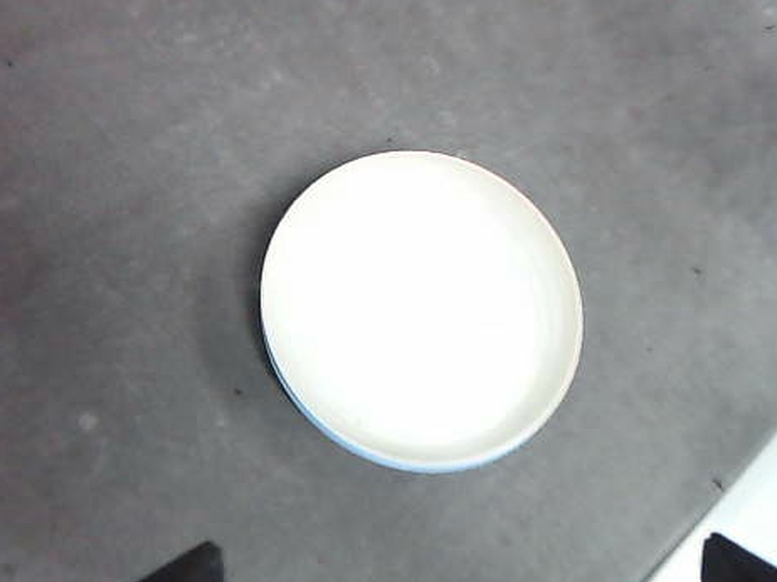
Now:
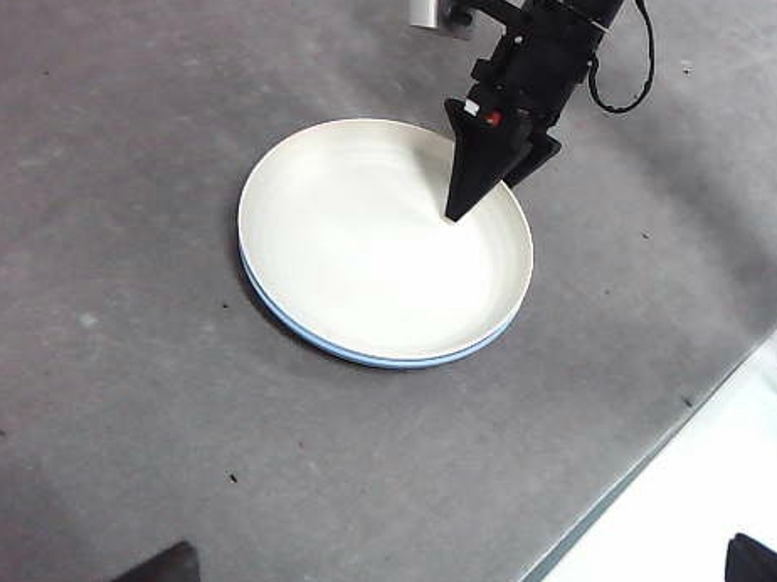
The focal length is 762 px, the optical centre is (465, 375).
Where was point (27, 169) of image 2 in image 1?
[2, 212]
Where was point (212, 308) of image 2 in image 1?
[224, 396]
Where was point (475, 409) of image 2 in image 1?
[500, 505]
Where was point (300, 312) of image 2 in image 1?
[320, 406]
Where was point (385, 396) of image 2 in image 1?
[409, 495]
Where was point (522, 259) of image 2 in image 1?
[563, 327]
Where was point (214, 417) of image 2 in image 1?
[230, 536]
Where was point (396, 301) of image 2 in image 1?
[423, 382]
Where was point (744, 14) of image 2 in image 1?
out of view
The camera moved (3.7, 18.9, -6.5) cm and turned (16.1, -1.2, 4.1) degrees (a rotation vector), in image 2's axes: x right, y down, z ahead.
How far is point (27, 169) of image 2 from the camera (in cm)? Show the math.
Match in image 1: (2, 212)
Lens distortion: small
With the camera's turn undone = (2, 212) rotated by (-16.1, 1.2, -4.1) degrees = (27, 461)
Shift in y = 461 - 169 = 292 px
Pixels from centre = 461 - 375 = 86 px
Depth = (focal length × move down - pixels from centre × move ahead) / shift = (762 × 18.9 - 86 × (-6.5)) / 292 = (14401.8 - (-559)) / 292 = 14960.8 / 292 = 51.2 cm
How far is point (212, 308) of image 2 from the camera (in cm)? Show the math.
Match in image 1: (224, 396)
Lens distortion: small
With the camera's turn undone = (224, 396) rotated by (-16.1, 1.2, -4.1) degrees = (240, 635)
Shift in y = 635 - 308 = 327 px
Pixels from centre = 635 - 375 = 260 px
Depth = (focal length × move down - pixels from centre × move ahead) / shift = (762 × 18.9 - 260 × (-6.5)) / 327 = (14401.8 - (-1690)) / 327 = 16091.8 / 327 = 49.2 cm
